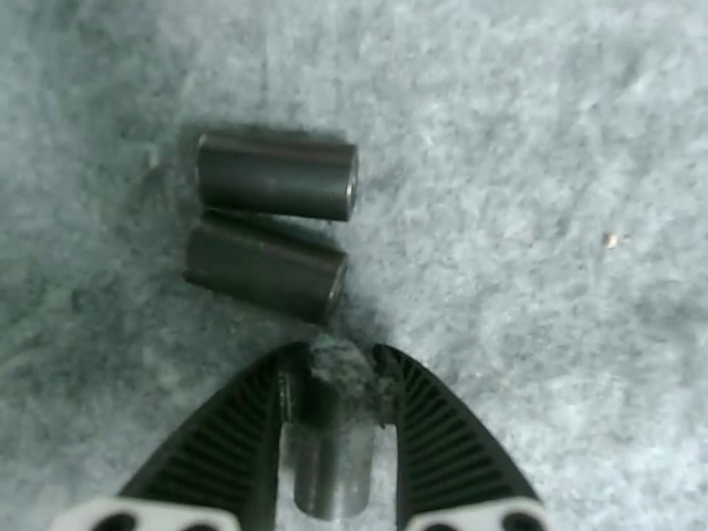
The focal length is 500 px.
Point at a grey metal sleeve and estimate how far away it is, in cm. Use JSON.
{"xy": [305, 179], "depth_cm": 10.4}
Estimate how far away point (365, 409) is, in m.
0.104
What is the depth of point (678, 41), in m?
0.118
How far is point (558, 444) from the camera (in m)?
0.117
